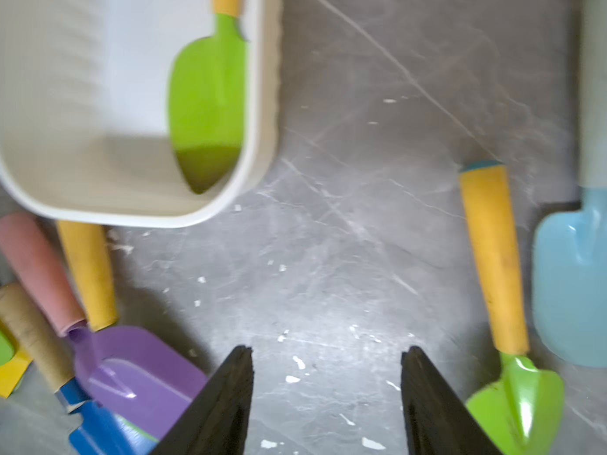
the yellow handle located at <486, 197> gripper-relative location = Right by 9cm; up by 1cm; forward by 9cm
the pale-handled glossy light-blue shovel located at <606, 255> side relative to gripper (left/right) = Right
the white glossy rectangular storage box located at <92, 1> lateral side relative to the gripper = Left
